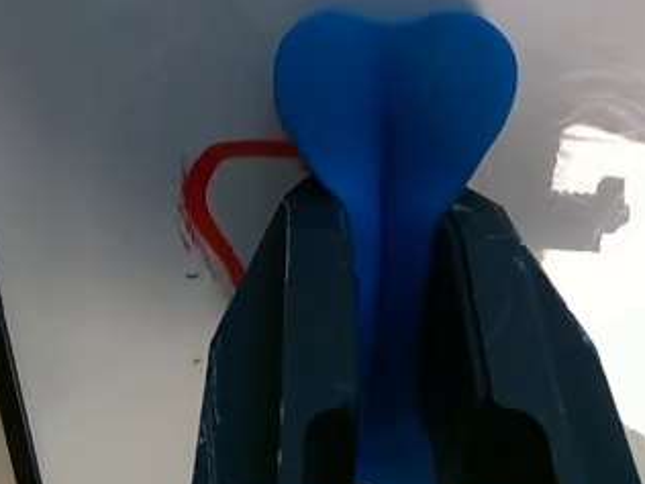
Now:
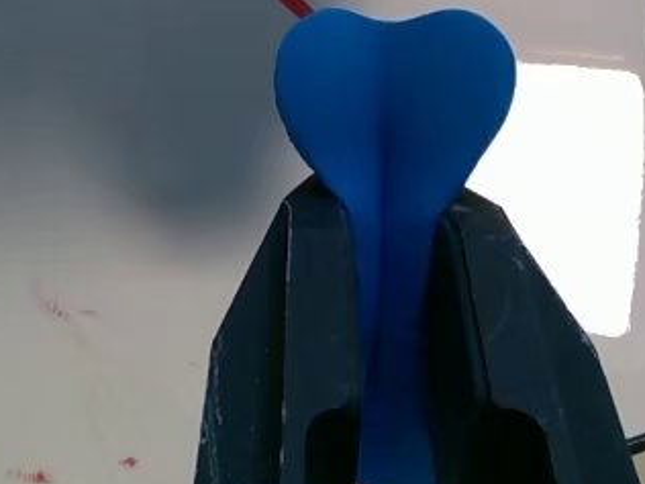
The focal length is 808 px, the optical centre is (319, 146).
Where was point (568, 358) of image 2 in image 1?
on the gripper
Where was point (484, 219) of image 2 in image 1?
on the gripper
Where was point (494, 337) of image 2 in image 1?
on the gripper
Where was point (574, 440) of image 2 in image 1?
on the gripper
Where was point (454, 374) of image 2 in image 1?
on the gripper
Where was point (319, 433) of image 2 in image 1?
on the gripper
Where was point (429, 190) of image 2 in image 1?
on the gripper
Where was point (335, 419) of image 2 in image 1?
on the gripper
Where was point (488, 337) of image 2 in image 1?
on the gripper
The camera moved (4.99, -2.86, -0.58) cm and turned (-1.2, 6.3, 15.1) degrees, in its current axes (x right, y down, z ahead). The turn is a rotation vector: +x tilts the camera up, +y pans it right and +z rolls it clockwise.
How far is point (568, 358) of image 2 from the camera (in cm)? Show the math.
In image 1: it moves with the camera, so can't triangulate
Depth by eye ≈ 8.4 cm
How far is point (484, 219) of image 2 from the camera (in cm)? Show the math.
In image 1: it moves with the camera, so can't triangulate
Depth by eye ≈ 10.4 cm
